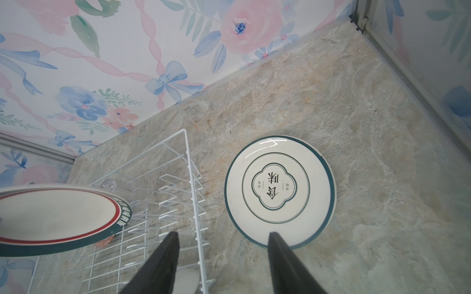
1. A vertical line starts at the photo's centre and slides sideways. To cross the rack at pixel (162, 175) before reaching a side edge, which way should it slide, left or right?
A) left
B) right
A
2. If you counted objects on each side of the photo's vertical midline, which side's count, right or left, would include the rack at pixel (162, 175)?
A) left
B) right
A
